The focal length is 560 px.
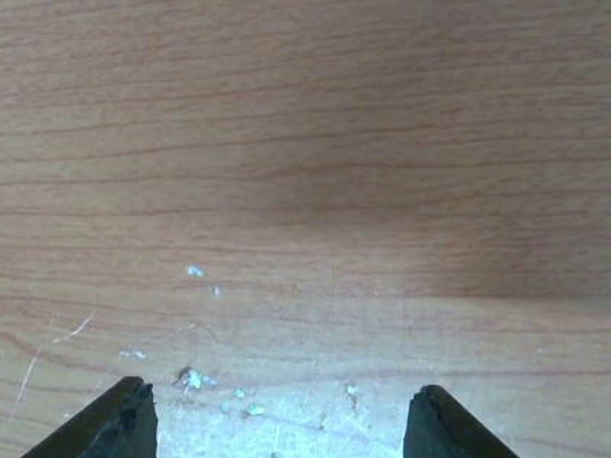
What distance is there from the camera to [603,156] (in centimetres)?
10.6

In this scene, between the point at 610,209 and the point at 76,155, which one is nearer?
the point at 610,209

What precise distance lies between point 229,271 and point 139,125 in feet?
0.129

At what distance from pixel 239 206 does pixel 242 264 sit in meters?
0.013

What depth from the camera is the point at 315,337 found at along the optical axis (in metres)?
0.127

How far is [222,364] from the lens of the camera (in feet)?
0.441

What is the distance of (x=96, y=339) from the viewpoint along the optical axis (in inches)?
5.56

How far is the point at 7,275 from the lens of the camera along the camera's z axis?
14.3 cm

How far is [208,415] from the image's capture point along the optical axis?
5.45 inches

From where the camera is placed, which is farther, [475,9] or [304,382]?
[304,382]

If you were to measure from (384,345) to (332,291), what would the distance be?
0.054ft

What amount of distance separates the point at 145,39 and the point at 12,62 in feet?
0.118

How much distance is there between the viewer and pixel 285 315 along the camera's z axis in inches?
5.03

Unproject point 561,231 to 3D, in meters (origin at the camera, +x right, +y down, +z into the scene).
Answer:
(0.050, 0.000, 0.111)

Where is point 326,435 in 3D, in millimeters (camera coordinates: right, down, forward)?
(5, 48, 132)

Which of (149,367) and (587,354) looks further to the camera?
(149,367)

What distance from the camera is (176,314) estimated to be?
13.4 centimetres

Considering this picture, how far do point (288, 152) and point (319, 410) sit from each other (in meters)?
0.060

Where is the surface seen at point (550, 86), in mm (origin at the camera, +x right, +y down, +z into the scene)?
(46, -27, 106)

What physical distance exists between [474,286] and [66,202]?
0.317 feet

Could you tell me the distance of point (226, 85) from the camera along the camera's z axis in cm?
11.9
